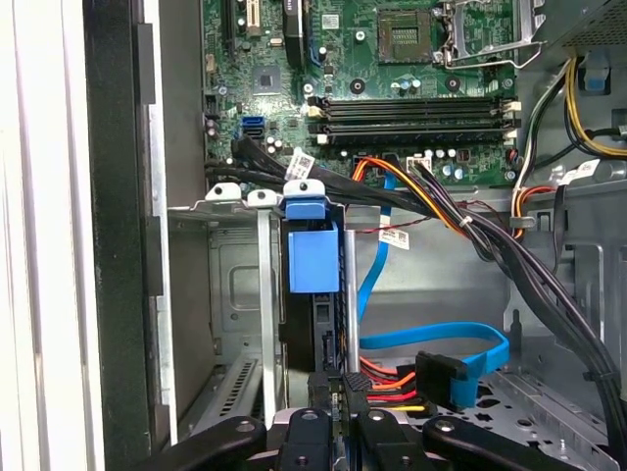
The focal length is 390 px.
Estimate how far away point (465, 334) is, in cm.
19.6
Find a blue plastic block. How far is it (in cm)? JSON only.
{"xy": [314, 250], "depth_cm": 16.6}
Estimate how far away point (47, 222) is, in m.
0.326
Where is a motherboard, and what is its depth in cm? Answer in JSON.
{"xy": [338, 80], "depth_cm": 30.6}
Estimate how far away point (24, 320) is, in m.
0.328
